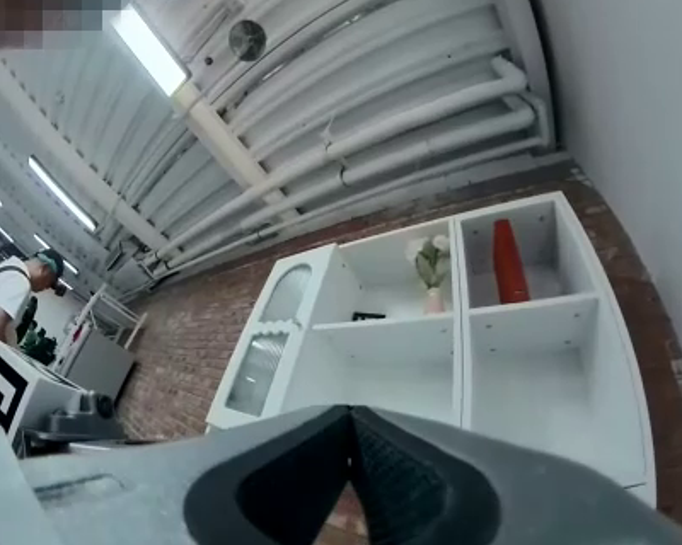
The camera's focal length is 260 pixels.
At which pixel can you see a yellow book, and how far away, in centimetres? no yellow book in this image
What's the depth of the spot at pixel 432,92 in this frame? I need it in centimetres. 128.3
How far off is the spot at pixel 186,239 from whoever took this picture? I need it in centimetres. 229.6
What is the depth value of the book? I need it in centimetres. 52.2
